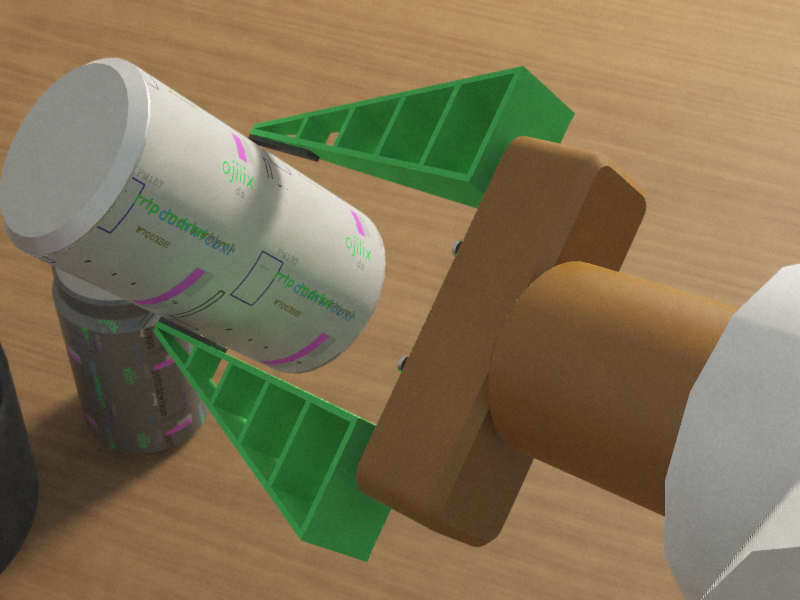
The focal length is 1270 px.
Distance of the spot at x=121, y=312 from the lens in centimeters? 66.8 cm.
Distance of the spot at x=304, y=165 from the lens in centimeters? 94.2 cm.
Distance of the can at x=189, y=219 from the lens in centimeters? 38.3 cm.
Distance of the spot at x=317, y=51 from the lens in centimeters? 104.1 cm.
Distance of the spot at x=556, y=159 from the lens in centimeters? 32.5 cm.
Distance of the spot at x=674, y=188 from the lens in centimeters? 93.1 cm.
